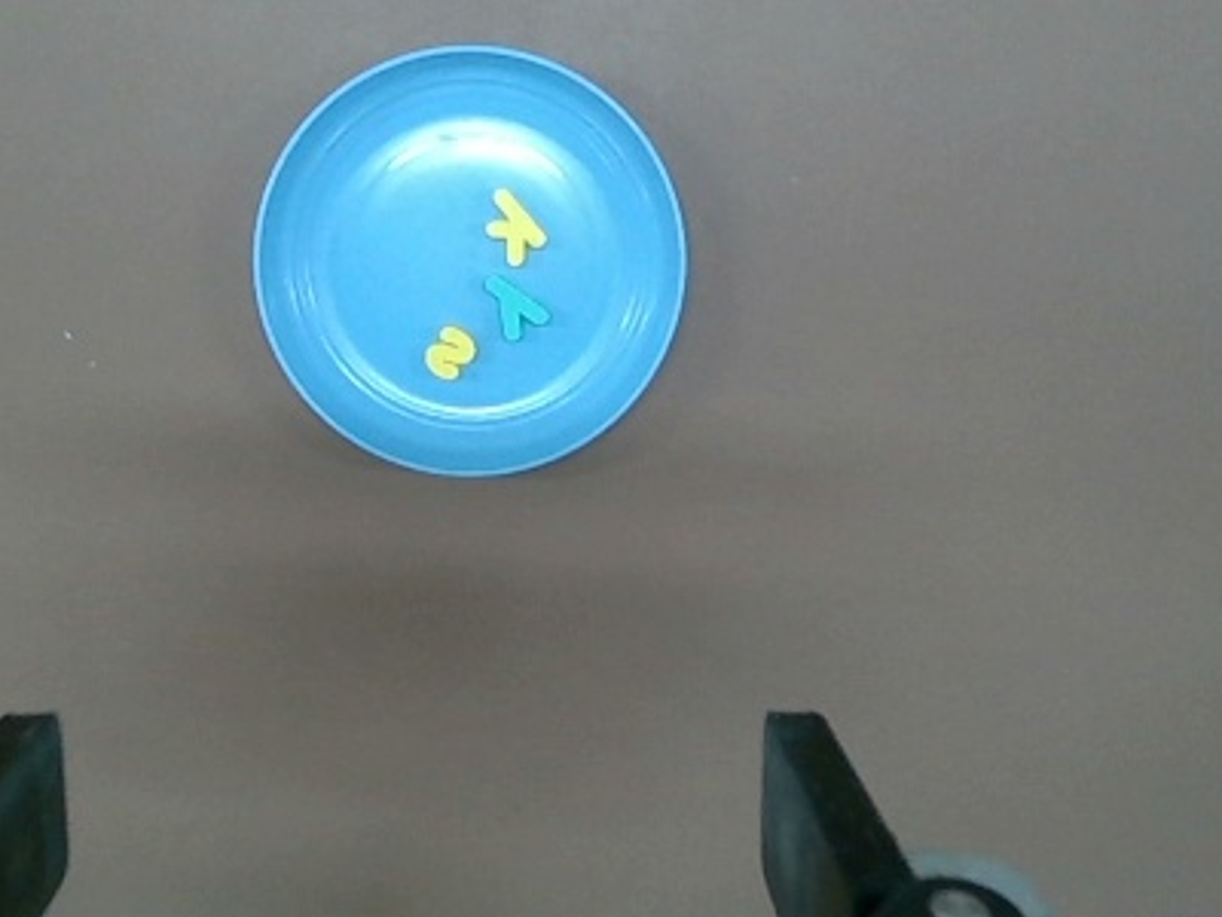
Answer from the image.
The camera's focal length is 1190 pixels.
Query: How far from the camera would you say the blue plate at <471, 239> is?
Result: Roughly 557 millimeters.
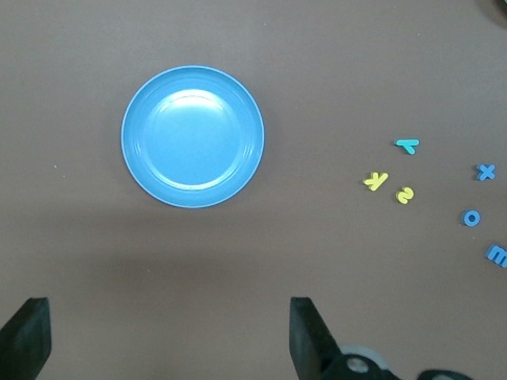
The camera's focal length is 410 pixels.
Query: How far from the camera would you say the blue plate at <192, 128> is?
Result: Roughly 578 millimeters.
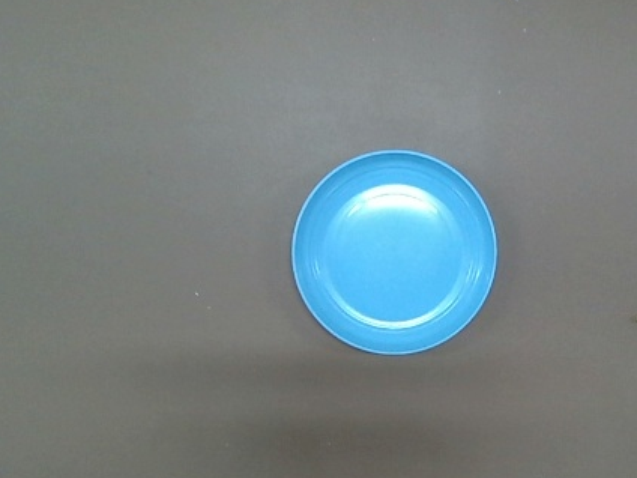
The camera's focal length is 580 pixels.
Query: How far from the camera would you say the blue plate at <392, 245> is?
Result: Roughly 578 millimeters.
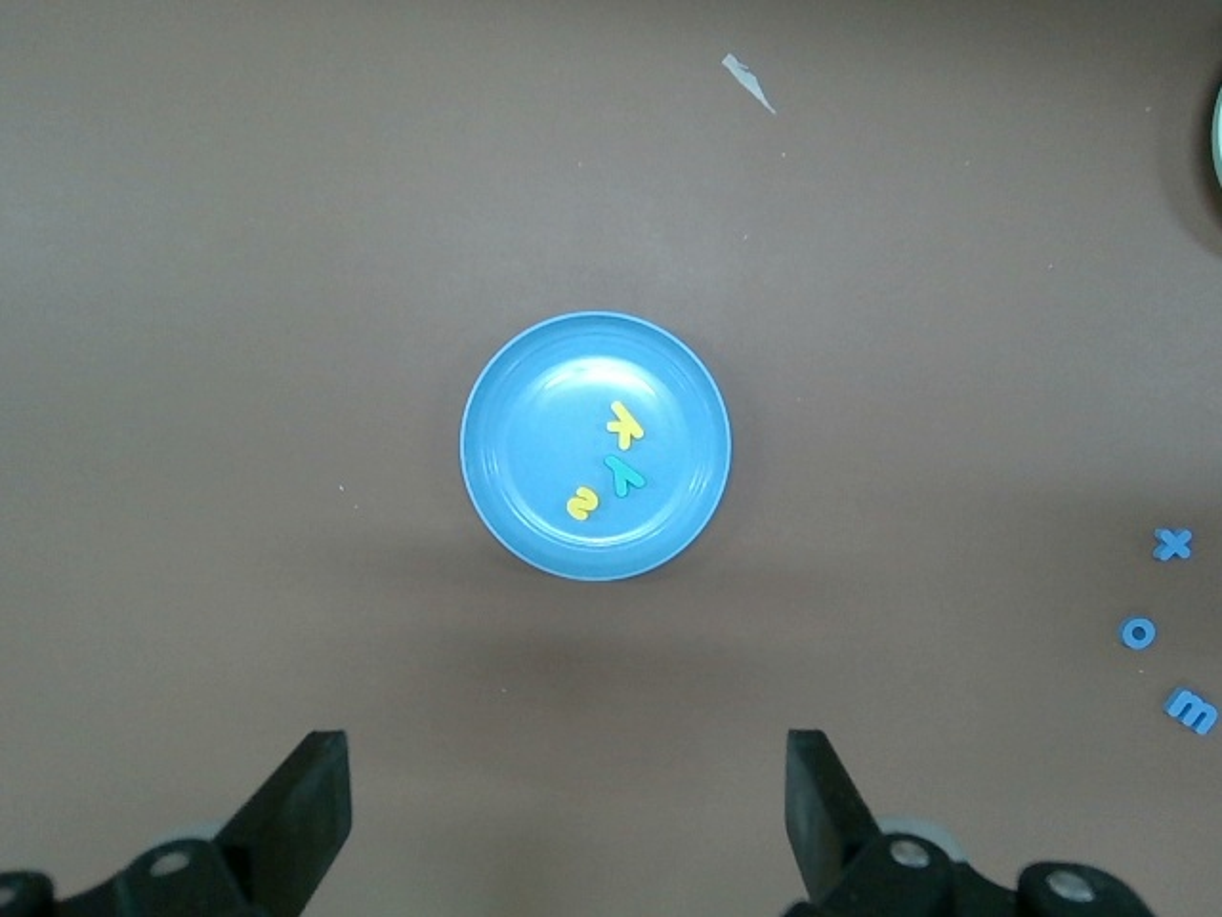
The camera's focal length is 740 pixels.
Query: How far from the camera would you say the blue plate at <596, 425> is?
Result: Roughly 557 millimeters.
